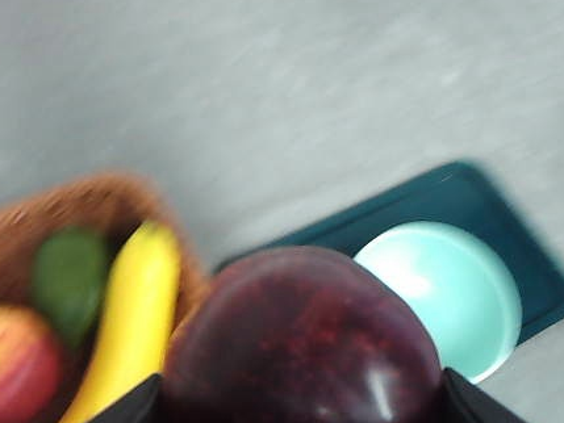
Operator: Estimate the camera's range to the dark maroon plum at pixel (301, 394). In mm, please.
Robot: 100 mm
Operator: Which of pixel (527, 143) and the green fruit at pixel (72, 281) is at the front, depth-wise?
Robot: the green fruit at pixel (72, 281)
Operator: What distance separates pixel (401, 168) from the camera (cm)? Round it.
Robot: 53 cm
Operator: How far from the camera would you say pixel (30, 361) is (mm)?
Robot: 354 mm
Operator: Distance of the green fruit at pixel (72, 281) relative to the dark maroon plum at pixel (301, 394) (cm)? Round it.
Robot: 32 cm
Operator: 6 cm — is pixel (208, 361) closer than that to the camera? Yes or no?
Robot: no
